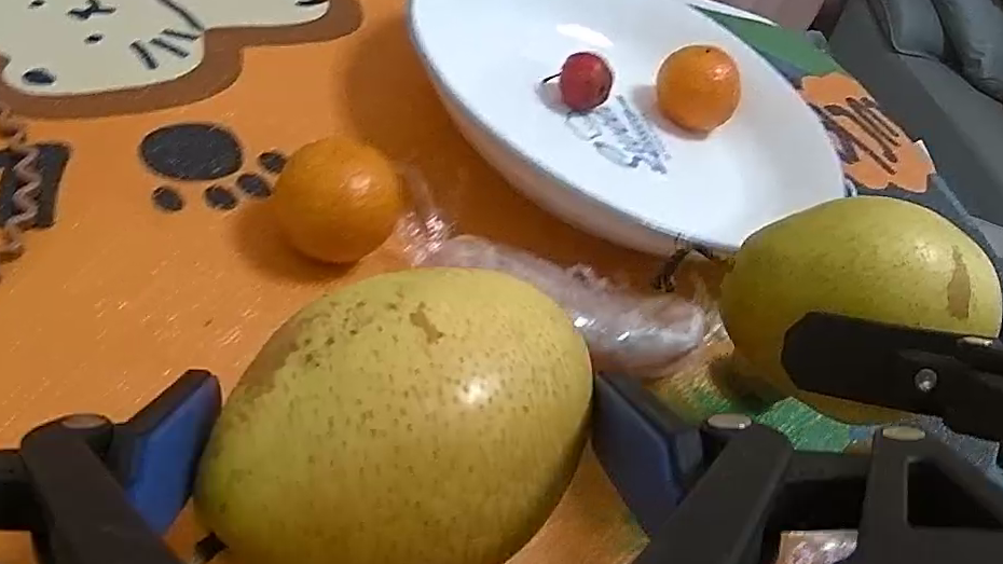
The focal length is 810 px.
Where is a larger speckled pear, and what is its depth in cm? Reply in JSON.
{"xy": [402, 434], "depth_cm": 11.6}
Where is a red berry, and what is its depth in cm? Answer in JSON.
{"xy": [588, 78], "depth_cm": 34.8}
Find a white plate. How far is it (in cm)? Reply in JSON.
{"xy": [498, 19], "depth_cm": 37.3}
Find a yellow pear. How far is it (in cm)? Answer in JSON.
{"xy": [869, 258], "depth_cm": 17.5}
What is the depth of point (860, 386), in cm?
15.7
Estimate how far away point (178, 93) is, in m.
0.30
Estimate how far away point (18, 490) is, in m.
0.09
